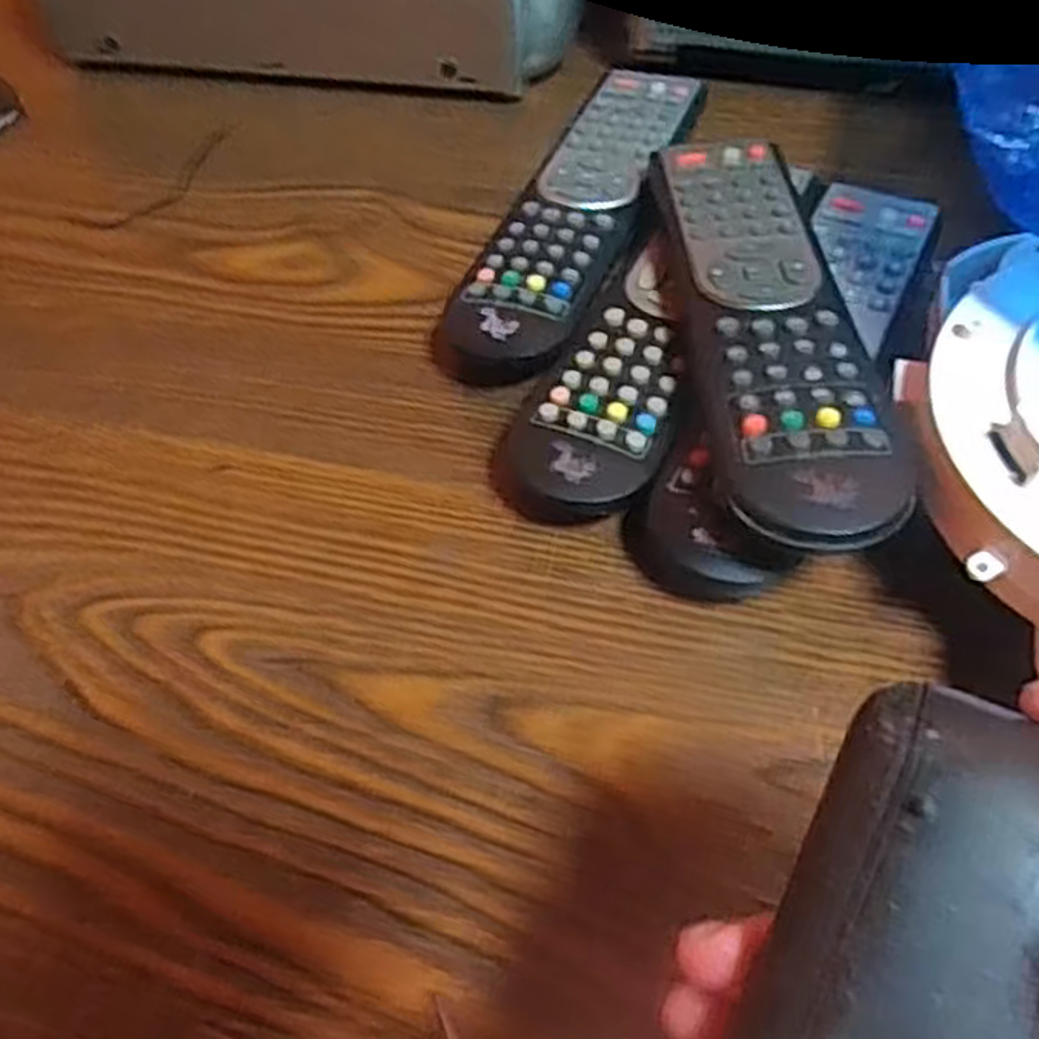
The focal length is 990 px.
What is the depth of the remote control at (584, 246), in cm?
40.2
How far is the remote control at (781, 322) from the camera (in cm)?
32.1
